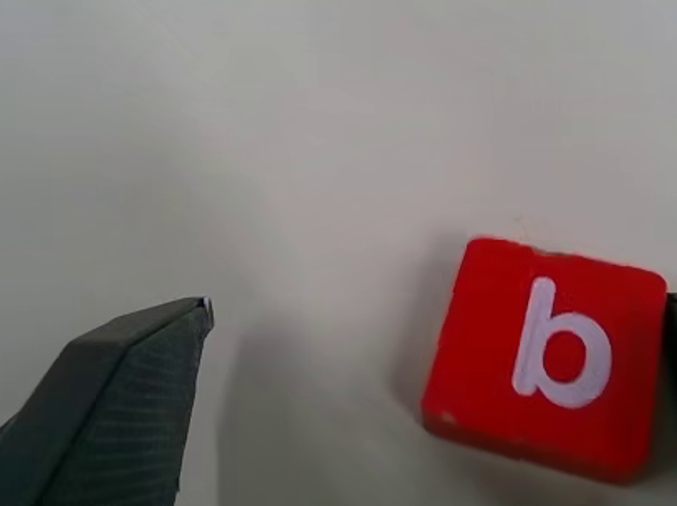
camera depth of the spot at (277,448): 105mm
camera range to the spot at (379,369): 108mm
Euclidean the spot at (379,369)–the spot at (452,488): 22mm
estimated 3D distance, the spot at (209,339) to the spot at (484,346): 47mm
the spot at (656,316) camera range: 95mm
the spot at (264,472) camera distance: 104mm
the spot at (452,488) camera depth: 100mm
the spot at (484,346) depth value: 98mm
